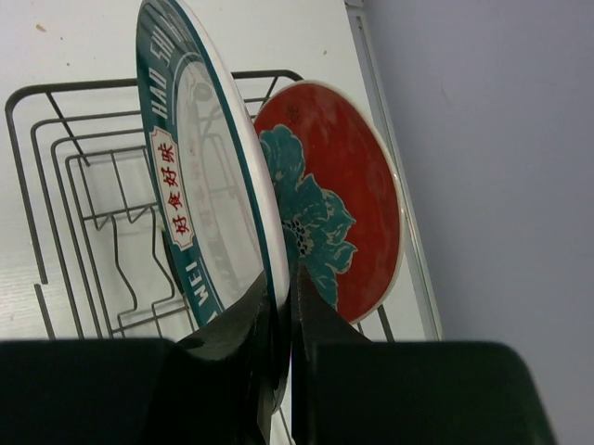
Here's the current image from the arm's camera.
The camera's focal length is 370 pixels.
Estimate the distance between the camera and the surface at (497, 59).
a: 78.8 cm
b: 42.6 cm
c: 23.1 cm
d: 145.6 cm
b: 42.6 cm
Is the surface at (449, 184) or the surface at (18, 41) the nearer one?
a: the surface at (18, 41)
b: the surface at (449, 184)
a: the surface at (18, 41)
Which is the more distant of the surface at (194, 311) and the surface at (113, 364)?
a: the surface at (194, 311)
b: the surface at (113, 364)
a: the surface at (194, 311)
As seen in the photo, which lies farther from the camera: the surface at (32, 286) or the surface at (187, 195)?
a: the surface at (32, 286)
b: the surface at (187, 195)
a: the surface at (32, 286)
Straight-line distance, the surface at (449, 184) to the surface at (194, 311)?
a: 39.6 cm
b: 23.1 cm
a: 39.6 cm
